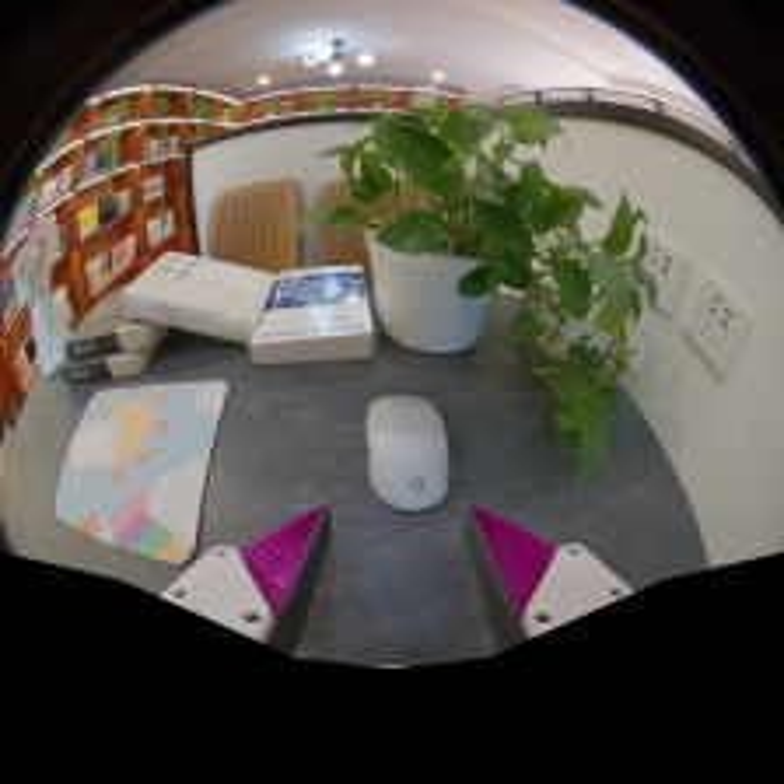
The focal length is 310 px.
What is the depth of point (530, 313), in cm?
26.9
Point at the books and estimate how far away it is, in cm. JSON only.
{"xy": [316, 316], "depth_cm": 35.0}
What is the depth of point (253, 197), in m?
0.920
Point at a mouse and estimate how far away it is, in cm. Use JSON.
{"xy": [407, 449], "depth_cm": 21.8}
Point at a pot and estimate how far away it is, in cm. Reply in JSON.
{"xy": [432, 299], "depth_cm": 30.0}
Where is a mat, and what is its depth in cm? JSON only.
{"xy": [141, 467], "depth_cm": 21.2}
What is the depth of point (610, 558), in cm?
17.8
